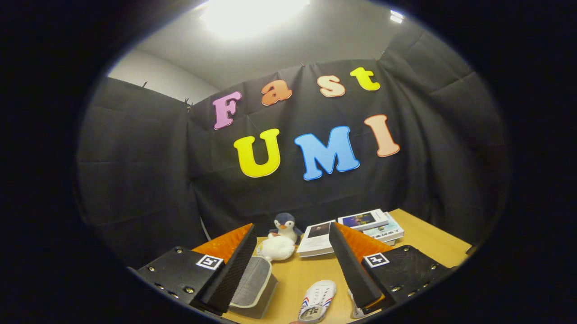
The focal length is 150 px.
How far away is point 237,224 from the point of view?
0.980 metres

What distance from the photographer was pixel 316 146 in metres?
0.899

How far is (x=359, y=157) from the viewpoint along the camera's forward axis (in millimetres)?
849

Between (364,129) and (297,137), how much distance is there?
43.9 centimetres

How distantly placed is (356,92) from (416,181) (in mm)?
817

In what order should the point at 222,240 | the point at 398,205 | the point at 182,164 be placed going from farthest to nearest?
the point at 182,164
the point at 398,205
the point at 222,240

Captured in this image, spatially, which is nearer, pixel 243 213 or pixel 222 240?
pixel 222 240

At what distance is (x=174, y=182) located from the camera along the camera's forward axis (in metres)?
0.844

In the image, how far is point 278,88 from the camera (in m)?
0.963

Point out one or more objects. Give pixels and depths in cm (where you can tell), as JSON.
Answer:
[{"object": "white plush", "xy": [276, 248], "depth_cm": 53.7}, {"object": "wooden table", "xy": [419, 234]}, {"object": "plush penguin", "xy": [285, 226], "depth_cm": 66.3}]

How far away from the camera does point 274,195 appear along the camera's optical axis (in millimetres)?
939

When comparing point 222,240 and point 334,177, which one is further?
point 334,177

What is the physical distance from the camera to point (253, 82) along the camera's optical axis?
1.014 metres

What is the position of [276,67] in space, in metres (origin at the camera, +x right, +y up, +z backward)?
(-0.282, 2.029, -2.013)

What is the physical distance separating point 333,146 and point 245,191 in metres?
0.672

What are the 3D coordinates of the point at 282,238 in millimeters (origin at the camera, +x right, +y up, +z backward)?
(-44, -363, -593)

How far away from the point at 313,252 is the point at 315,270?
92 mm

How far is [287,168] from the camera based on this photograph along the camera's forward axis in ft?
3.046
